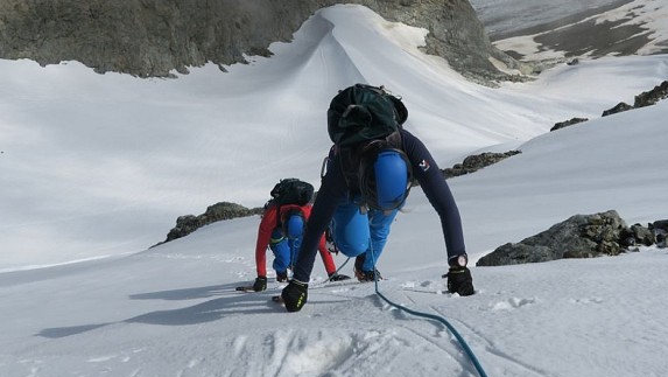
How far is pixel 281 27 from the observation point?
161 ft

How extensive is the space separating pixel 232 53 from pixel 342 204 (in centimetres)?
4401

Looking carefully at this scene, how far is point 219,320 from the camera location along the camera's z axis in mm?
3638

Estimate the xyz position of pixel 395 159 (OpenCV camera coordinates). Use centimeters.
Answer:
(31, -15, 326)

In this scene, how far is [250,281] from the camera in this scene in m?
6.36

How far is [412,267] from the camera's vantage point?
6.18 meters

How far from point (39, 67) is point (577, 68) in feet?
143

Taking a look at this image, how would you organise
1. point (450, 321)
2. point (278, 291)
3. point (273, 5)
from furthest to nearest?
1. point (273, 5)
2. point (278, 291)
3. point (450, 321)

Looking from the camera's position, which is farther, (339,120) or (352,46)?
(352,46)

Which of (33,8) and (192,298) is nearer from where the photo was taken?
(192,298)

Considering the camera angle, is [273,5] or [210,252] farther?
[273,5]

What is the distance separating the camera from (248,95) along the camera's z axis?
3785 cm

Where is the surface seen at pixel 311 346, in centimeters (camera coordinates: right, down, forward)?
(-9, 67, 279)

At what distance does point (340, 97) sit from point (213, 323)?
1394 mm

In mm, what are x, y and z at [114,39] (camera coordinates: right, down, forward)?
(-14085, -9631, 42235)

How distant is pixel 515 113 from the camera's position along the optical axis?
126 feet

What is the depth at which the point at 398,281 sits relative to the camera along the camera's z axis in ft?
13.1

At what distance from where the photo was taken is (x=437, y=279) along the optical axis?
399 centimetres

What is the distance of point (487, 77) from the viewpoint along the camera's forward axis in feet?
162

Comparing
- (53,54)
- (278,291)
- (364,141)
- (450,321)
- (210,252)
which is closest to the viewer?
(450,321)

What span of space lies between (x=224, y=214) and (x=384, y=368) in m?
14.8

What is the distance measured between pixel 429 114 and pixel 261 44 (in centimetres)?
1873

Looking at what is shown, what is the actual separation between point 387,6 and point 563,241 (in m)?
51.4
